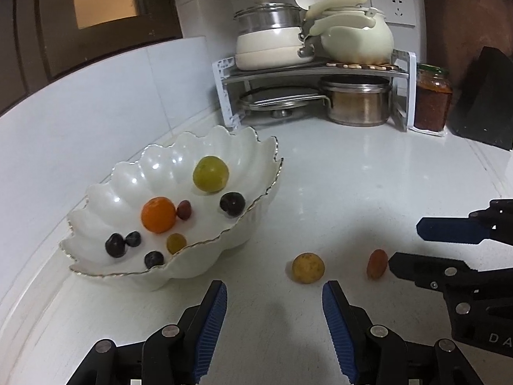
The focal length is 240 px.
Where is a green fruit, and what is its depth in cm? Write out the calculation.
Location: (211, 174)
Opposite edges: (203, 191), (219, 158)
Span in the image = √((219 − 203)² + (191 − 158)²) = 37 px
Real span ≈ 4.7 cm
Depth = focal length × real span / span in the image = 240 × 4.7 / 37 = 30.5 cm
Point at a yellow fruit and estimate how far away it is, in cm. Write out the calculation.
Location: (308, 266)
Opposite edges: (292, 268), (324, 268)
Span in the image = 324 − 292 = 32 px
Real span ≈ 2.8 cm
Depth = focal length × real span / span in the image = 240 × 2.8 / 32 = 21.0 cm
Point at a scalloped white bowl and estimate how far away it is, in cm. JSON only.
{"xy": [163, 170], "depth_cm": 34.5}
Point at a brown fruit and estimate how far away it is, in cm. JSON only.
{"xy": [377, 263], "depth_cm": 19.2}
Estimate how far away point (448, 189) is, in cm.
26.7
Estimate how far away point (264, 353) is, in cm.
16.2
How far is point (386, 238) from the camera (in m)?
0.226
